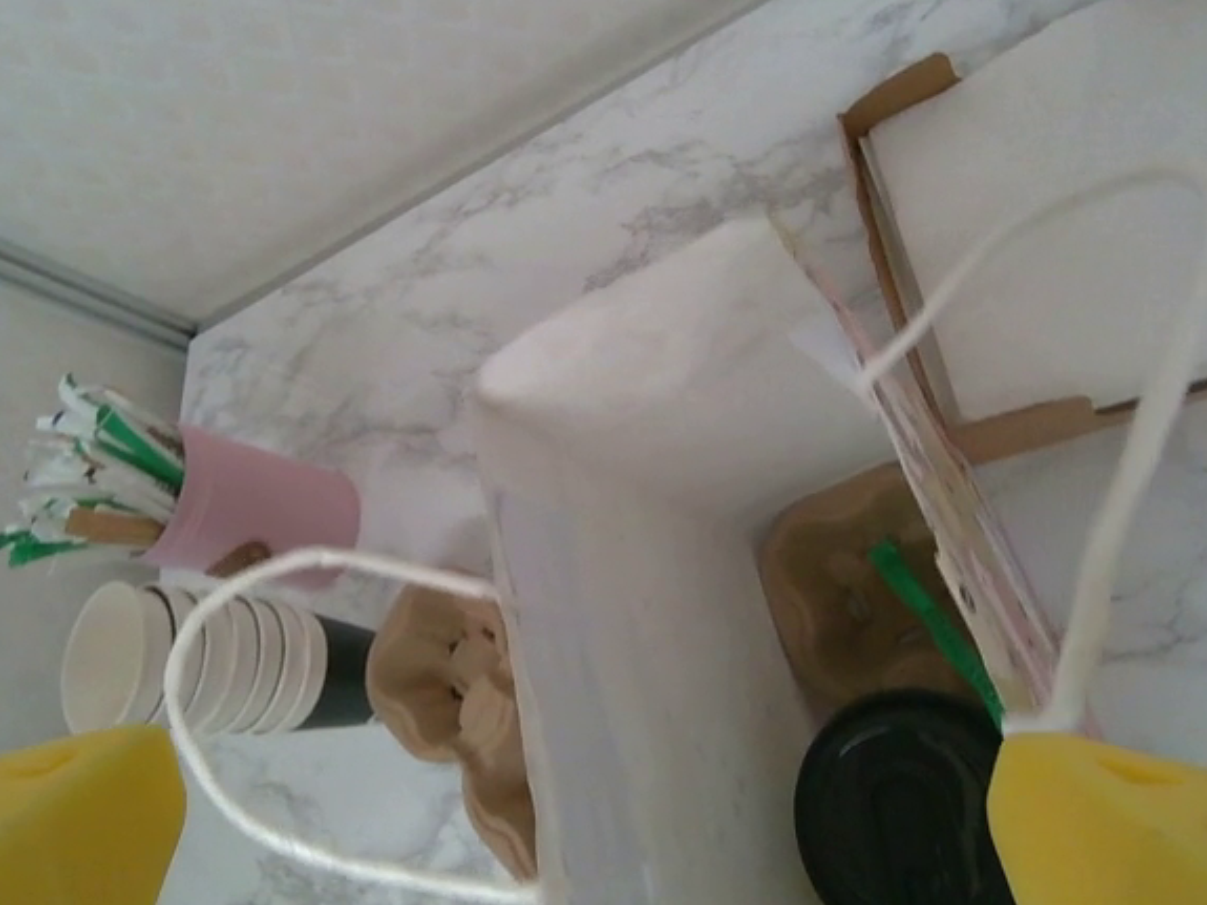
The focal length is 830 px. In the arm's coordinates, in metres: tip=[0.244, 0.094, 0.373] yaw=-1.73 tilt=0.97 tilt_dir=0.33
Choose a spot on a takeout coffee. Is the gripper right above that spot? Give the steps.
Takeout coffee: pixel (897, 809)
Where the gripper would land: (1045, 780)
Offset right in the picture ≈ -0.028 m
Offset up in the picture ≈ -0.010 m
Picture right, in the arm's axes = (cos(yaw), sin(yaw)) = (cos(-1.73), sin(-1.73)) = (-0.159, -0.987)
Picture up, in the arm's axes = (-sin(yaw), cos(yaw)) = (0.987, -0.159)
Move = offset right × picture right + offset up × picture up = -0.028 × (-0.159, -0.987) + (-0.010) × (0.987, -0.159) = (-0.005, 0.029) m
New position = tip + move = (0.244, 0.094) + (-0.005, 0.029) = (0.239, 0.123) m
Length of the move = √((-0.005)² + 0.029²) = 0.029 m
Lined up (within 0.02 m)? 0.029 ≥ 0.02, so no
